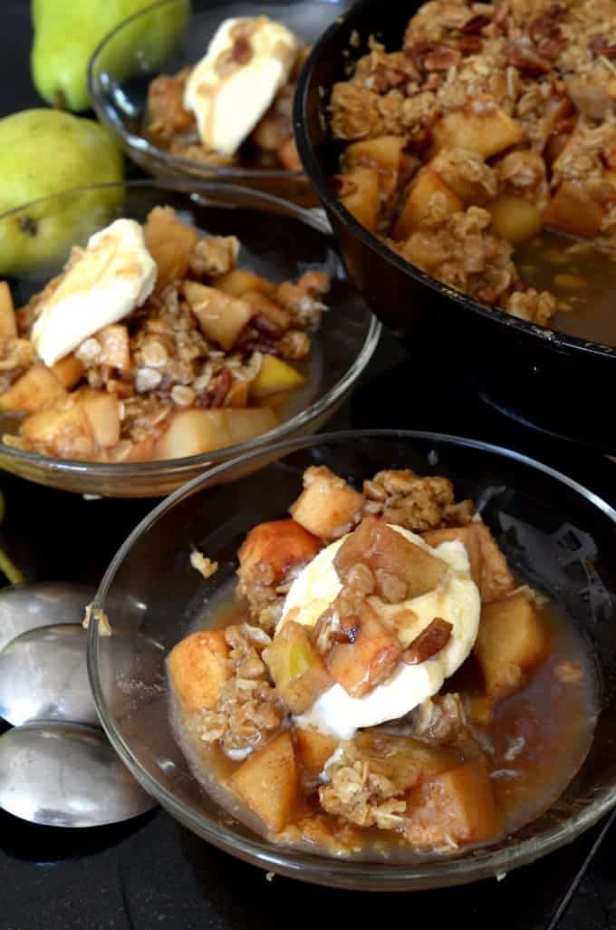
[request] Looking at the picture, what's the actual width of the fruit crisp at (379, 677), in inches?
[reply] 4.2
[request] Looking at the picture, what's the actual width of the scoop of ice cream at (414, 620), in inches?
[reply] 2.4
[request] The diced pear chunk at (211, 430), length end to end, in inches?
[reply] 1.5
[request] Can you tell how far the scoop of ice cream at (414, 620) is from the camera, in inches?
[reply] 17.1
